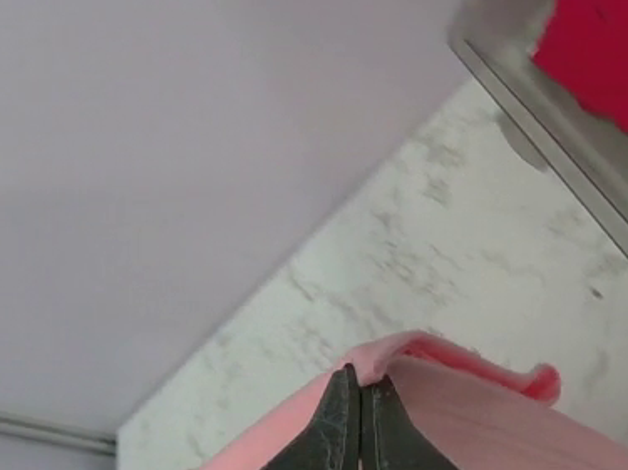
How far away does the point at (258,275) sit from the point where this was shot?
Along the camera's viewing axis, the point at (258,275) is 94.4 centimetres out.
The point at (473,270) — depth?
The point at (473,270) sits 65.0 centimetres from the camera.
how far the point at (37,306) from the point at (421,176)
The distance separating the point at (37,306) and the point at (421,176) is roughly 54.4 centimetres.
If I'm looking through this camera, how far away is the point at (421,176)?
From the look of it, the point at (421,176) is 77.1 centimetres from the camera.
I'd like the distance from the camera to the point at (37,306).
From where the picture was taken, the point at (37,306) is about 91.1 centimetres away.
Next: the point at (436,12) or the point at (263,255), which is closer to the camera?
Between the point at (436,12) and the point at (263,255), the one closer to the camera is the point at (436,12).
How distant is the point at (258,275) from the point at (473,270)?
distance from the point at (473,270) to the point at (258,275) is roughly 37.9 centimetres
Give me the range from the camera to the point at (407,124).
Seen from the camera, the point at (407,124) lies at a depth of 80.7 centimetres.
